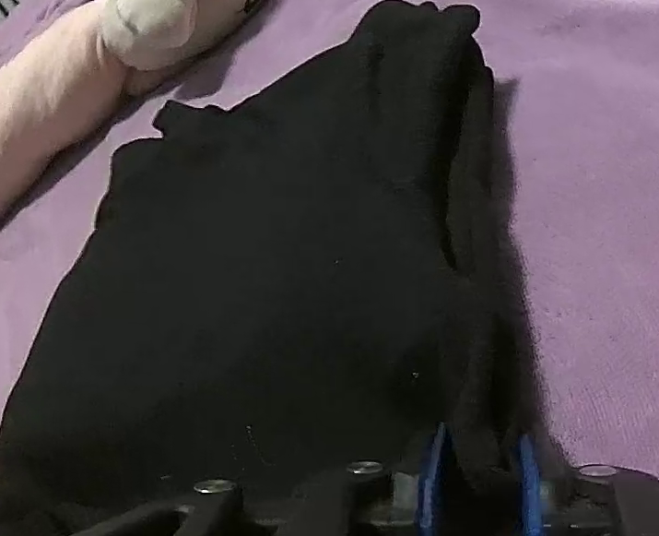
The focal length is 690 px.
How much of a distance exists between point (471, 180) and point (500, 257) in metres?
0.03

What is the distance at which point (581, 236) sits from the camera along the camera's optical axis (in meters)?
0.19

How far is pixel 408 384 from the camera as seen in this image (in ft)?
0.51

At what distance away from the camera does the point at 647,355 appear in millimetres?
148

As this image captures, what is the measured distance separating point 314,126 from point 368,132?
32 mm

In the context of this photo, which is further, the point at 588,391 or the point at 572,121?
the point at 572,121

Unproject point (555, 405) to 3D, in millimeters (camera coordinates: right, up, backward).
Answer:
(53, -33, -155)

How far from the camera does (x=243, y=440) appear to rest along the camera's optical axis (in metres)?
0.18

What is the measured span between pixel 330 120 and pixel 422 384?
0.13m

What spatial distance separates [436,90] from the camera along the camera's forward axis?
220 mm

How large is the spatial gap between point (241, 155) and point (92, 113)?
0.43 m

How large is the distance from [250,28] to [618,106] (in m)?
0.41

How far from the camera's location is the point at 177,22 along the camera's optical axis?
1.633 feet

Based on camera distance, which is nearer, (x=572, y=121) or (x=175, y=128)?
(x=572, y=121)

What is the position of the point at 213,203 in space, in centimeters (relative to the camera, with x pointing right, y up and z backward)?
(-4.5, 2.4, -26.1)

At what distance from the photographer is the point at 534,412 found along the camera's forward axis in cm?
15.4

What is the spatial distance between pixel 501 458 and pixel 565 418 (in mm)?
27

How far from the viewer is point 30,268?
523 millimetres

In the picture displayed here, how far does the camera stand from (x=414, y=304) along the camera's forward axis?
0.16 m

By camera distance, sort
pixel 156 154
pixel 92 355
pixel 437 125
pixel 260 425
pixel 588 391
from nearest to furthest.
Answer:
pixel 588 391, pixel 260 425, pixel 437 125, pixel 92 355, pixel 156 154

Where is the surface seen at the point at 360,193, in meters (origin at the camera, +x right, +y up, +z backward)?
(0.009, 0.023, -0.211)

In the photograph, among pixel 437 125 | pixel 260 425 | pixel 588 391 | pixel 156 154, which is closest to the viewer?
pixel 588 391

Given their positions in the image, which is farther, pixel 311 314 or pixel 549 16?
pixel 549 16
